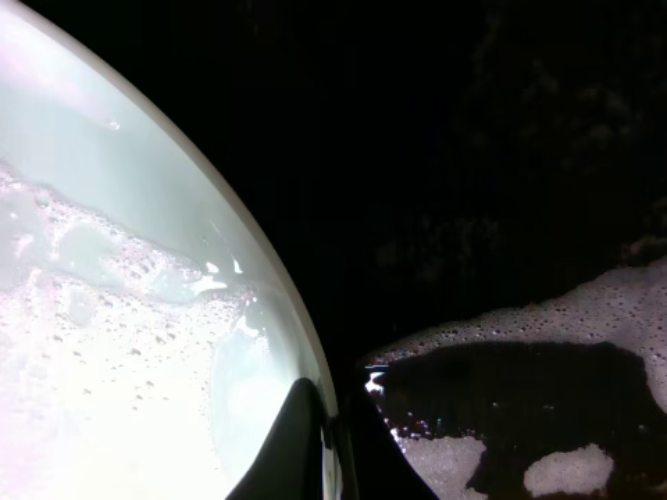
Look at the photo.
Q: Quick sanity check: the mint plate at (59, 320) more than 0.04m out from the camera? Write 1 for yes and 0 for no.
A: 1
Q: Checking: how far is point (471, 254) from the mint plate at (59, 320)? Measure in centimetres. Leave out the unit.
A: 9.1
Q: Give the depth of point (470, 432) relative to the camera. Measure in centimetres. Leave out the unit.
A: 10.7
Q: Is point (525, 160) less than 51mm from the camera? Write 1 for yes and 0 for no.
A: 0
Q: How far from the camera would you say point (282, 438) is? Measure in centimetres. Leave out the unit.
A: 6.8
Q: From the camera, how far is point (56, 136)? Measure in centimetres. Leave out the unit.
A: 8.2
